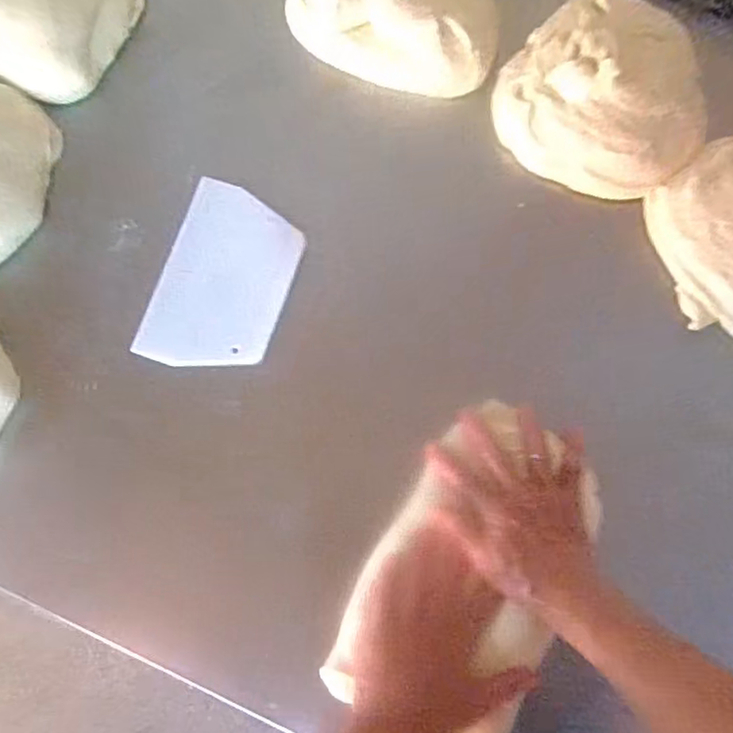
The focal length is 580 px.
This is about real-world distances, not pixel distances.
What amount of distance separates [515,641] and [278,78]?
0.601 metres

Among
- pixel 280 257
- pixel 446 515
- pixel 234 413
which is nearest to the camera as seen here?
pixel 446 515

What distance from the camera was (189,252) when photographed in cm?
58.0

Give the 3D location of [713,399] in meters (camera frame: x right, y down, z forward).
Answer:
(0.344, 0.039, 0.590)

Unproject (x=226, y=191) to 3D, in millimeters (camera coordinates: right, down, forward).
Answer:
(-137, -161, 592)

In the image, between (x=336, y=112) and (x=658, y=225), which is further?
(x=336, y=112)

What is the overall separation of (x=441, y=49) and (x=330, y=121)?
0.124 meters

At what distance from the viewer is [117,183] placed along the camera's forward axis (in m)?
0.617

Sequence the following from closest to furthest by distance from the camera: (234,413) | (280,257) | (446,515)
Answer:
(446,515), (280,257), (234,413)

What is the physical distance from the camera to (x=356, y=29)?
60.1 cm

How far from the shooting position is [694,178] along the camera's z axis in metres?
0.567

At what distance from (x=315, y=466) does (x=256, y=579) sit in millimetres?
153

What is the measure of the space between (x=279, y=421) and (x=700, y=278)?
1.462 ft

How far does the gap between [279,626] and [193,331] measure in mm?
359

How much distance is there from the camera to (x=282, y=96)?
654mm

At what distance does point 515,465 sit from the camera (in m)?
0.486

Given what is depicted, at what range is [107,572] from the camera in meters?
0.588

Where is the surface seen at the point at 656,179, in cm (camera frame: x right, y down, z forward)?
(27.2, -16.8, 59.3)

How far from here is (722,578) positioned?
577 millimetres

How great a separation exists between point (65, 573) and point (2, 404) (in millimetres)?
190

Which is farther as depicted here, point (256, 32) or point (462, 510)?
point (256, 32)

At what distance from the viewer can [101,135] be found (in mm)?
629

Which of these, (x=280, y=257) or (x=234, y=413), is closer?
(x=280, y=257)
